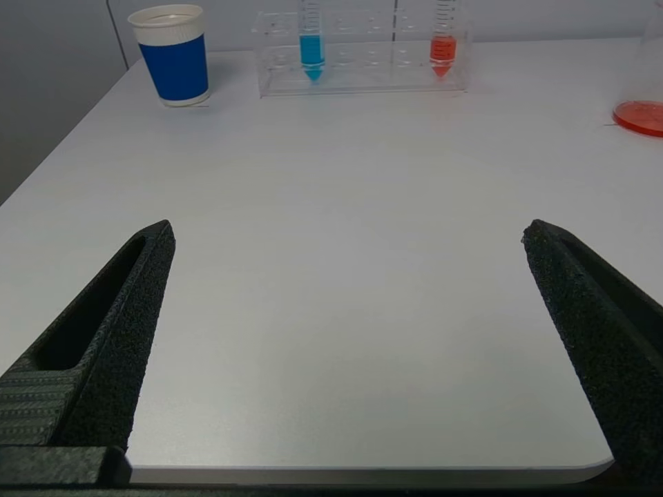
What's the range from the camera to point (303,134)? -> About 44.7 cm.
Estimate how far from the lens point (592,429) is. -> About 21.4 cm.
What distance is point (150,132) from the camera at? -> About 46.1 cm.
Measure point (592,429) to point (155,131), straight line. -> About 44.9 cm.
How much greater is the camera distance to point (496,74) than to point (102,264)? -> About 24.4 cm.
Tell me the distance from the camera to point (155,131). -> About 46.3 cm.
Point (303,134) and point (102,264): distance? -> About 23.1 cm.
What is the distance between the camera and point (186,137)? -> About 45.0 cm.
